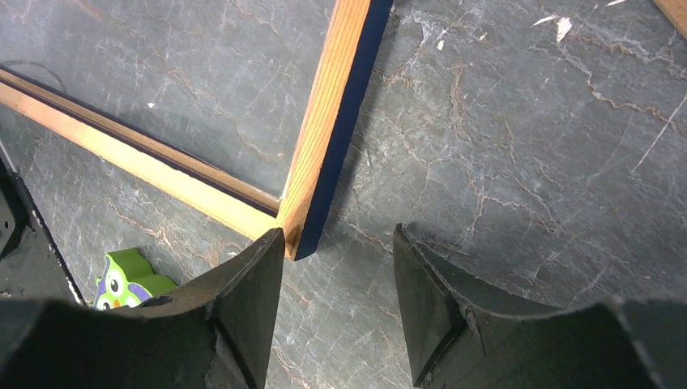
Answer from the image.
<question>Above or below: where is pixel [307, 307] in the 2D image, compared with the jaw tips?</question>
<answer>below</answer>
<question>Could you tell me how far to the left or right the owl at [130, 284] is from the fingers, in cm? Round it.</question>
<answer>13 to the left</answer>
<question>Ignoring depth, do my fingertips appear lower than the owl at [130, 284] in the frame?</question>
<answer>no</answer>
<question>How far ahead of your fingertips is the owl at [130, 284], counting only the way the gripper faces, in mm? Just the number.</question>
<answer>11</answer>
